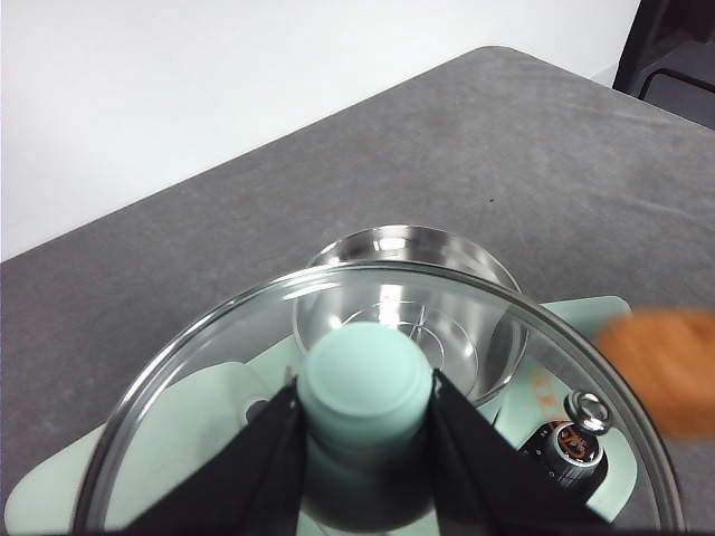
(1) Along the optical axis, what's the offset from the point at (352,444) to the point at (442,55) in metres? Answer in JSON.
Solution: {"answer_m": 0.749}
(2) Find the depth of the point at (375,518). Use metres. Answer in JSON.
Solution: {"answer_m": 0.109}
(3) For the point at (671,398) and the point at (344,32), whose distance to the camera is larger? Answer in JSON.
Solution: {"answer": "point at (344,32)"}
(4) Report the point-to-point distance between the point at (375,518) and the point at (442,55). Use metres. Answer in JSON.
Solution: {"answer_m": 0.856}
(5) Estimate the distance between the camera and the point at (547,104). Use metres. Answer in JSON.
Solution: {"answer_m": 0.779}
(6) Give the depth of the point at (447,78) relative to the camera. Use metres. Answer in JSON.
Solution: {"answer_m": 0.831}
